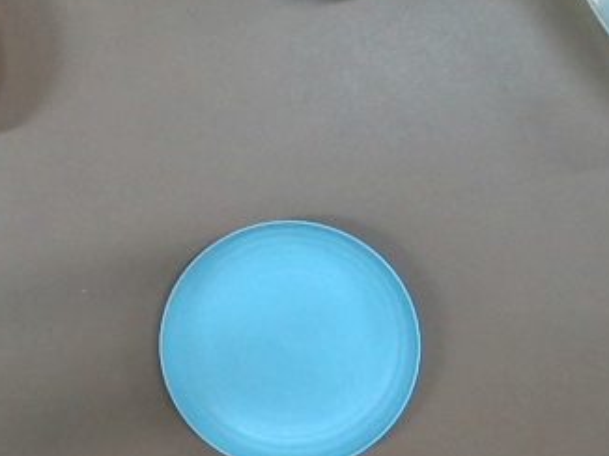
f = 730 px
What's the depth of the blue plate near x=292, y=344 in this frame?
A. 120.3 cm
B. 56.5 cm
B.
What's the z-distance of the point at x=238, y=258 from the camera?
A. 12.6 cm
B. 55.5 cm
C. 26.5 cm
B.
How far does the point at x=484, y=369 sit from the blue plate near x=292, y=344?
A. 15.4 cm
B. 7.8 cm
A.
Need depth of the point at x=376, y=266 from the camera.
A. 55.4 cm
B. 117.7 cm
A.
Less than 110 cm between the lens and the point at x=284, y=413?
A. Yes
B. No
A.
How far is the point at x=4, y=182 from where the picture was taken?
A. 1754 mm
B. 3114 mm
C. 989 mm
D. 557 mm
D.
